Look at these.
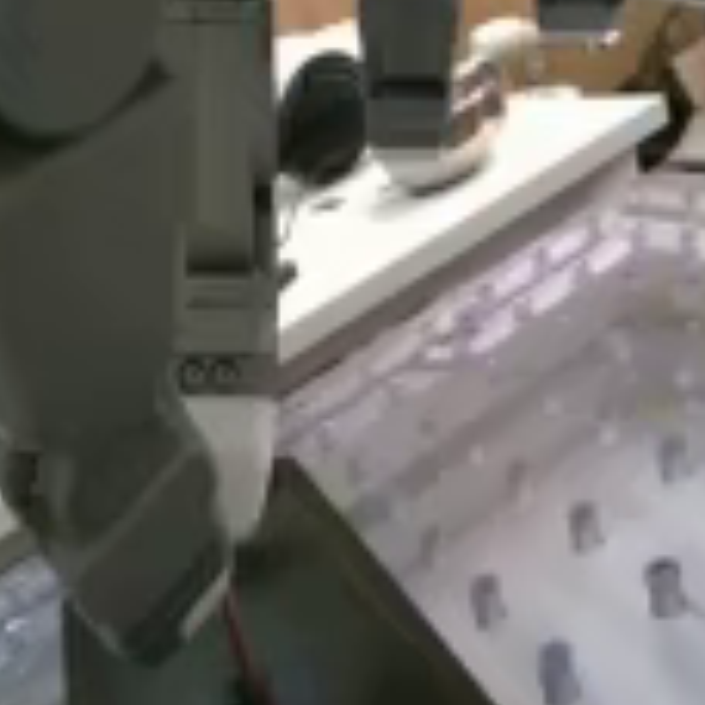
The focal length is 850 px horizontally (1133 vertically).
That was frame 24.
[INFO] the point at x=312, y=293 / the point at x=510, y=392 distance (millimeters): 401
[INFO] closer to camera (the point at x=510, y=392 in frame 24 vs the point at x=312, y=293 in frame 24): point at x=510, y=392 in frame 24
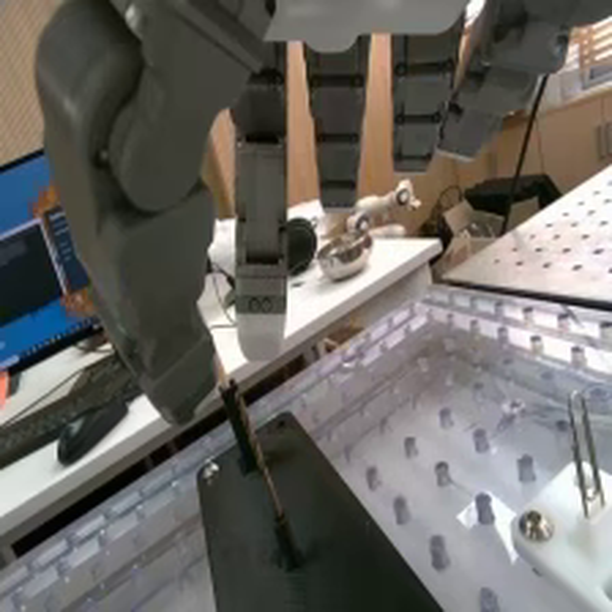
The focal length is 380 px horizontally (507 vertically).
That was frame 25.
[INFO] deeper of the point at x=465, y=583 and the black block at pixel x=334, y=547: black block at pixel x=334, y=547
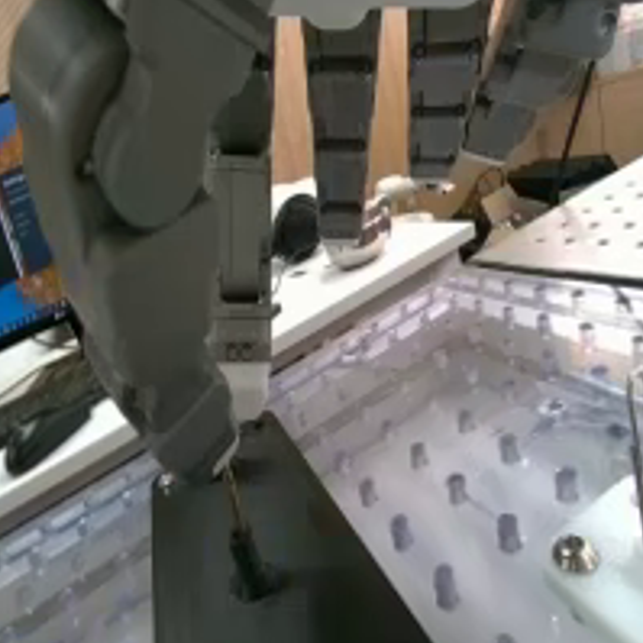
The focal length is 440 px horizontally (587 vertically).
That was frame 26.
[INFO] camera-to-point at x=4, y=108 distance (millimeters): 796
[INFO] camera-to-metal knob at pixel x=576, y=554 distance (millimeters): 114
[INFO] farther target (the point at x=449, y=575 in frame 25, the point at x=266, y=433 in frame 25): point at x=266, y=433 in frame 25
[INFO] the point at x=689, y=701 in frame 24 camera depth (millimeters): 136
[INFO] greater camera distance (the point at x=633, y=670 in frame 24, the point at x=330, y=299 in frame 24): point at x=330, y=299 in frame 24
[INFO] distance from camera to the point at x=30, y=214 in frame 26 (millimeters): 811
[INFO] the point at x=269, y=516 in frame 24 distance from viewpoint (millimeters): 219
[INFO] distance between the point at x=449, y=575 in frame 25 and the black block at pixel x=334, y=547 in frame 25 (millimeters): 45
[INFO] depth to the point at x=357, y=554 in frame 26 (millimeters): 140
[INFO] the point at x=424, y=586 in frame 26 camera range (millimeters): 133
